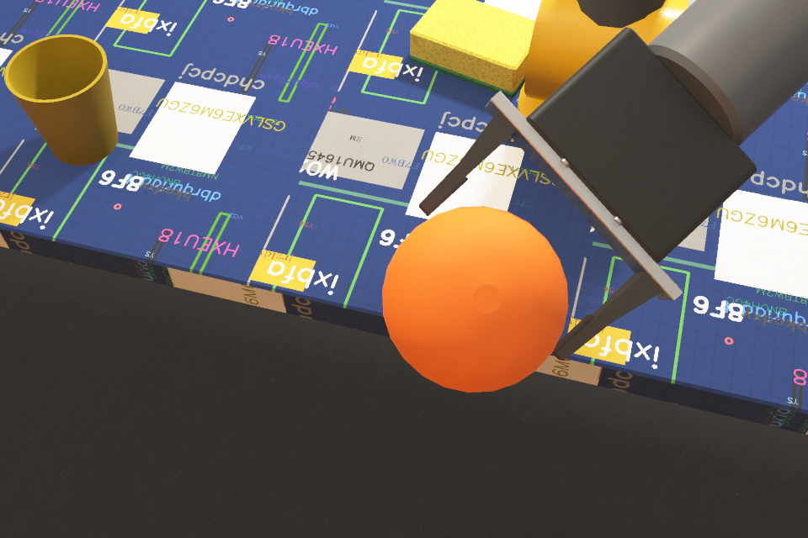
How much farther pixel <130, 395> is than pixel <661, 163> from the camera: 1076 mm.
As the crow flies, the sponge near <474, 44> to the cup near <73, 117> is 339 mm.
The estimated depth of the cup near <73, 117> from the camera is 764 mm.
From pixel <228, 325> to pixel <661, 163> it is 1223 mm.
